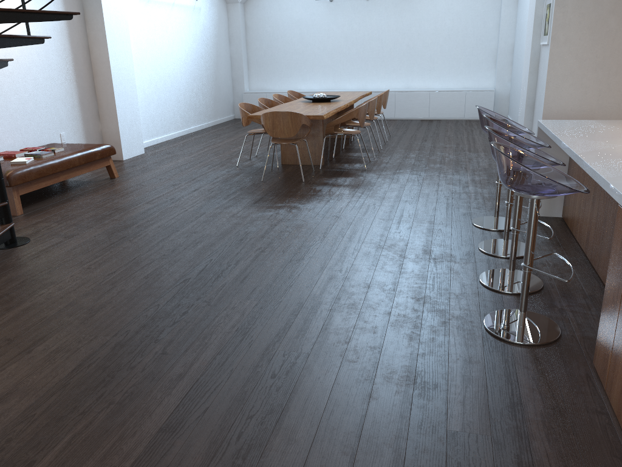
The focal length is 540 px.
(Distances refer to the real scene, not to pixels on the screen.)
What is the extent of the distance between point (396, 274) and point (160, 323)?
1.60m

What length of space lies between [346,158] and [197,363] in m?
5.46

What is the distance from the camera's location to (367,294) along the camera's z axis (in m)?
3.44

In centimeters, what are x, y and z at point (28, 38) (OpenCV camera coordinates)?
(-247, -171, 472)

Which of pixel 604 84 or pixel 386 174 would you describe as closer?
pixel 604 84

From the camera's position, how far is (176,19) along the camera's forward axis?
9.99m

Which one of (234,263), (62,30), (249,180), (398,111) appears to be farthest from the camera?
(398,111)

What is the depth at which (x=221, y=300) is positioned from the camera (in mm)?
3415

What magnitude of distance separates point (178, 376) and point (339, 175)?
4.46 meters

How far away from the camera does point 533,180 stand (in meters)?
2.52

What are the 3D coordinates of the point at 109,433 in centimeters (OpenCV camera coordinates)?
(-83, 83, 223)

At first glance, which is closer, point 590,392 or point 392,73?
point 590,392

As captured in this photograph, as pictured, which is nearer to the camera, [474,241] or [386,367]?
[386,367]

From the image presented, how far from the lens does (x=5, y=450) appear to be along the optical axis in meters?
2.15

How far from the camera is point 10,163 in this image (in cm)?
560

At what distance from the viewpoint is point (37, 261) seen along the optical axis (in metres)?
4.15

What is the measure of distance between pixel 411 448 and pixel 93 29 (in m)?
7.43

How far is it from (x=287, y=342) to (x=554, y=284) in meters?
1.84

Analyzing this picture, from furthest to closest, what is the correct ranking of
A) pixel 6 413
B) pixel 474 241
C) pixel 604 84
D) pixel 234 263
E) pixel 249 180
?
pixel 249 180 > pixel 604 84 > pixel 474 241 > pixel 234 263 > pixel 6 413

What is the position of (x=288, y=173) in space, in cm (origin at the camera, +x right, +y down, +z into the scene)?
(-28, -77, 691)

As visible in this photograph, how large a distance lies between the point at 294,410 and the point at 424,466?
0.60 meters

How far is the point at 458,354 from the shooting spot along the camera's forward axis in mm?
2740

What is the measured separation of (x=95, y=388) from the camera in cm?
254
